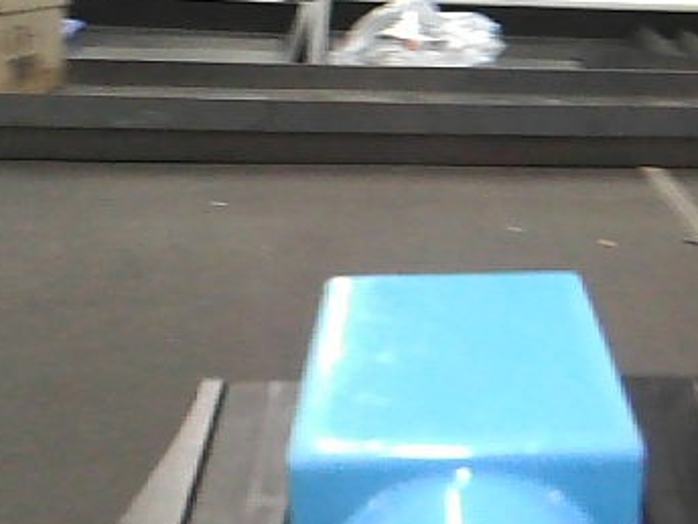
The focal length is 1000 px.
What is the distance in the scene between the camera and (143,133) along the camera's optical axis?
1096mm

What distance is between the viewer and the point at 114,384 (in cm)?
74.9

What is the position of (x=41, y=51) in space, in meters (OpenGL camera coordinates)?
(-0.353, 0.245, -1.195)

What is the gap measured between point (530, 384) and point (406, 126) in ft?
3.44

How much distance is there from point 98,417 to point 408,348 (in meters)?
0.65

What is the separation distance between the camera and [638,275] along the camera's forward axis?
887 mm

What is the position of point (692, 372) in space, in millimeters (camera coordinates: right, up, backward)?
(257, -83, -739)

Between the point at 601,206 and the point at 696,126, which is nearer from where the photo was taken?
the point at 601,206

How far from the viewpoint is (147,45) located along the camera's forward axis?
180.8 centimetres

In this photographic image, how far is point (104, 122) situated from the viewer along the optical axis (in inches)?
42.20

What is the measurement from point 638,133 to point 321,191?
38.1 centimetres

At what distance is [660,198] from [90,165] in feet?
2.00

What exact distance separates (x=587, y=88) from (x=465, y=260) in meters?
0.58

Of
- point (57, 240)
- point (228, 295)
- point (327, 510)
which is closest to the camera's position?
point (327, 510)

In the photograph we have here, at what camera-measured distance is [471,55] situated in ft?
5.51

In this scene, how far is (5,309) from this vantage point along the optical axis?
84.0 centimetres

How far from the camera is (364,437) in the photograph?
3.45 inches

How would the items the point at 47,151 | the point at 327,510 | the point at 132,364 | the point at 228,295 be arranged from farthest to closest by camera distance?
the point at 47,151 → the point at 228,295 → the point at 132,364 → the point at 327,510

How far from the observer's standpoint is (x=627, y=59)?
177.6 cm

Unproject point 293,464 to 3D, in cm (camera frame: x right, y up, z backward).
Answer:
(-0.5, -1.7, -8.7)

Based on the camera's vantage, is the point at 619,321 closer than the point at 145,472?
No

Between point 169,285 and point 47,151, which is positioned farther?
point 47,151
